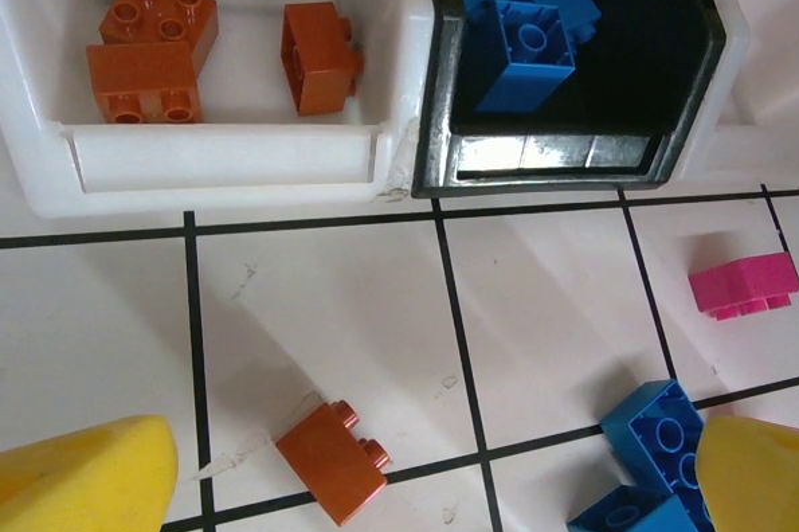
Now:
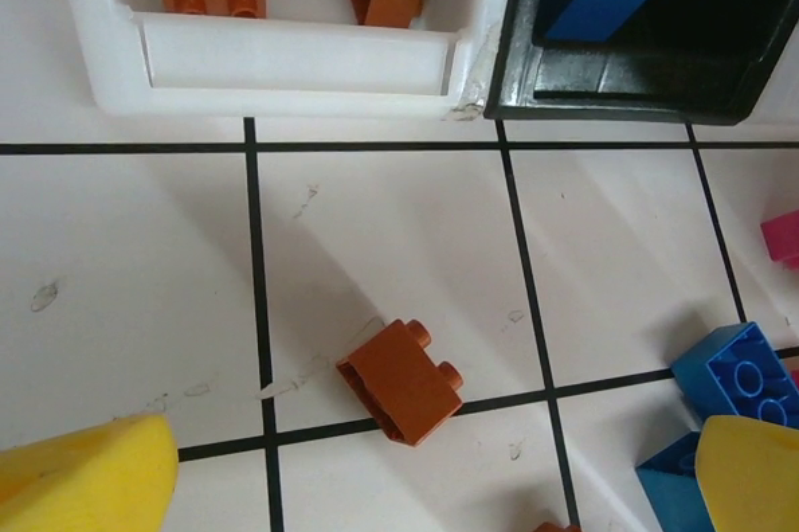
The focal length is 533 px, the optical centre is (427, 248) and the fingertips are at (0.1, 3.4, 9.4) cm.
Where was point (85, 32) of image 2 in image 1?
[15, 149]
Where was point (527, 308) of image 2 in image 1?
[460, 373]
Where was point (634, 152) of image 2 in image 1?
[566, 214]
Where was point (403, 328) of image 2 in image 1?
[330, 411]
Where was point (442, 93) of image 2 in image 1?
[368, 180]
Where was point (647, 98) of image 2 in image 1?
[569, 171]
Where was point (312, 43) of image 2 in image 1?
[239, 145]
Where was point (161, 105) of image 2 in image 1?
[94, 207]
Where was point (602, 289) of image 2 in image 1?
[534, 350]
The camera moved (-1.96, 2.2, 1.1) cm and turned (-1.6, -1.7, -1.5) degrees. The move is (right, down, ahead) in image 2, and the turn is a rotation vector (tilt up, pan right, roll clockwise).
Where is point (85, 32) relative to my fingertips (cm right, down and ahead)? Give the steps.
Match in image 1: (15, 149)
Lens distortion: small
Corrected for the turn = (15, 149) rotated by (1.6, 1.7, 1.5) degrees = (40, 125)
Parallax in y = 125 - 32 = 93 px
Pixels from centre = 125 - 248 = -123 px
Depth = (focal length × move down - pixels from centre × move ahead) / parallax = (533 × 2.2 - (-123) × 1.1) / 93 = (1172.6 - (-135.3)) / 93 = 1307.9 / 93 = 14.1 cm
Right of the camera ≈ -9.2 cm
Down from the camera ≈ -5.8 cm
From the fingertips = (right, down, depth) - fingertips = (-9.2, -5.8, 14.1) - (0.1, 3.4, 9.4) = (-9.3, -9.2, 4.7) cm
Between the fingers? no
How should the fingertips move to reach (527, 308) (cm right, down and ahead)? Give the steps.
Match in image 1: (460, 373)
Lens distortion: small
Corrected for the turn = (460, 373) rotated by (1.6, 1.7, 1.5) degrees = (473, 359)
Parallax in x = 473 - 527 = -54 px
Pixels from centre = 473 - 427 = 46 px
Depth = (focal length × move right - pixels from centre × move ahead) / parallax = (533 × (-1.96) - 46 × 1.1) / (-54) = (-1044.68 - 50.6) / (-54) = -1095.28 / (-54) = 20.3 cm
Right of the camera = (x - centre x) × depth / focal length = (527 - 427) × 20.3 / 533 = 3.8 cm
Down from the camera = (y - centre y) × depth / focal length = (308 - 248) × 20.3 / 533 = 2.3 cm
From the fingertips = (right, down, depth) - fingertips = (3.8, 2.3, 20.3) - (0.1, 3.4, 9.4) = (3.7, -1.1, 10.9) cm
Between the fingers? no
